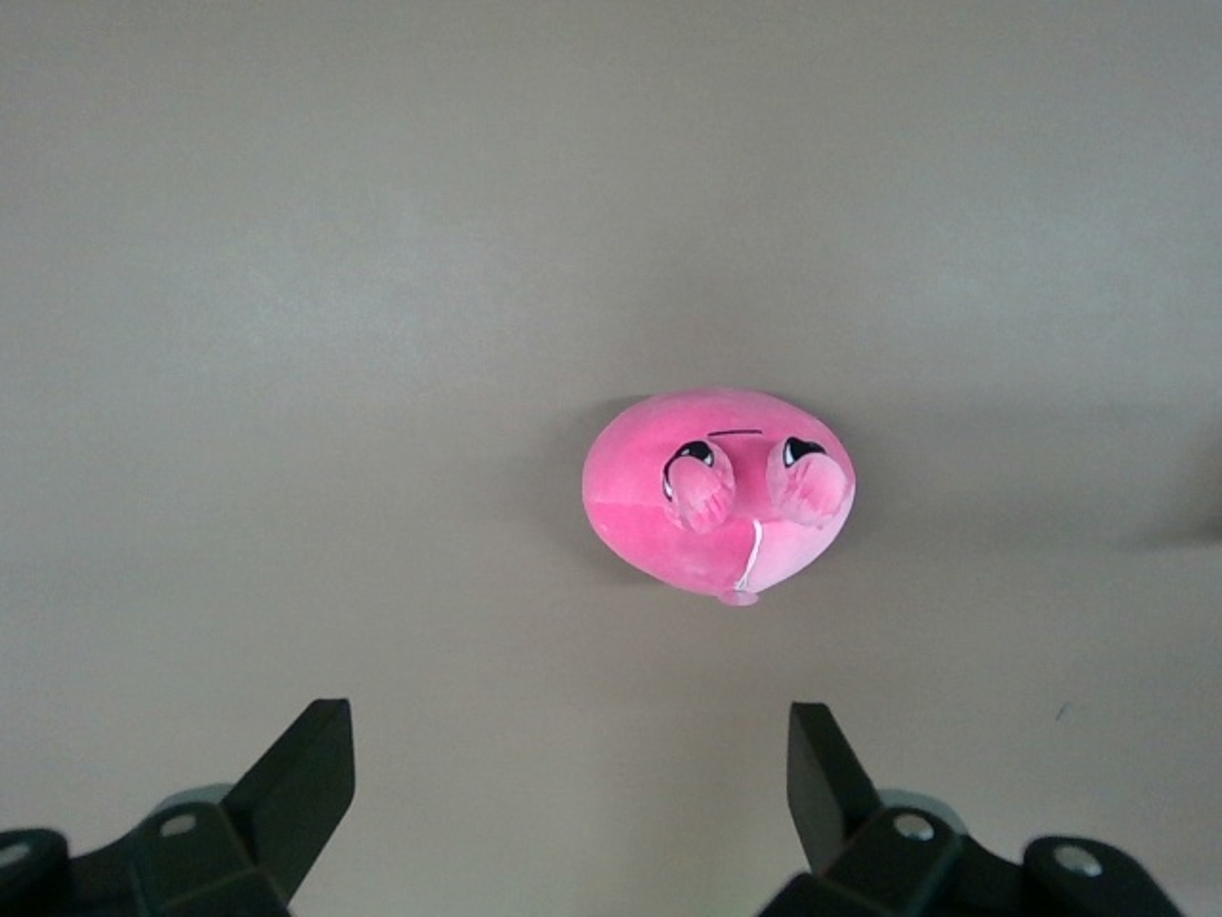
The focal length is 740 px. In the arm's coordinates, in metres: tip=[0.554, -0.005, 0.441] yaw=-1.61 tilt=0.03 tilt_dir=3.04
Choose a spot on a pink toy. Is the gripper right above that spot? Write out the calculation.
Pink toy: pixel (718, 488)
Spot straight below the gripper: (603, 500)
Offset right in the image ≈ 0.068 m
Offset up in the image ≈ 0.019 m
Image right, in the arm's axes = (cos(yaw), sin(yaw)) = (cos(-1.61), sin(-1.61)) = (-0.039, -0.999)
Image up, in the arm's axes = (-sin(yaw), cos(yaw)) = (0.999, -0.039)
Move = offset right × image right + offset up × image up = 0.068 × (-0.039, -0.999) + 0.019 × (0.999, -0.039) = (0.016, -0.069) m
New position = tip + move = (0.554, -0.005) + (0.016, -0.069) = (0.570, -0.074) m
Distance to move = √(0.016² + (-0.069)²) = 0.071 m
Lined up (within 0.02 m)? 0.071 ≥ 0.02, so no
